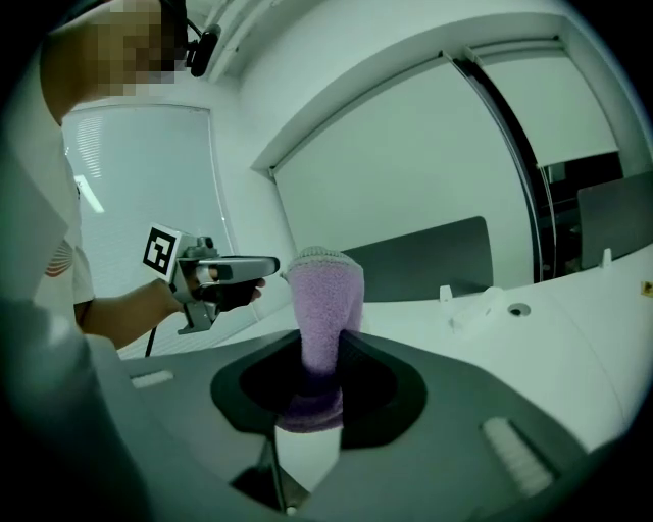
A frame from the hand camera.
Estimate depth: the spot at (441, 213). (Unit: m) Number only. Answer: 0.53
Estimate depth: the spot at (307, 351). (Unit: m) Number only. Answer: 0.09
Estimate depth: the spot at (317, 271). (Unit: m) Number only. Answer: 0.10
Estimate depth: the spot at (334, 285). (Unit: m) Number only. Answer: 0.10
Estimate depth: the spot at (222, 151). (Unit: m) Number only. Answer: 0.86
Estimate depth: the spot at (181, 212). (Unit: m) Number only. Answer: 0.68
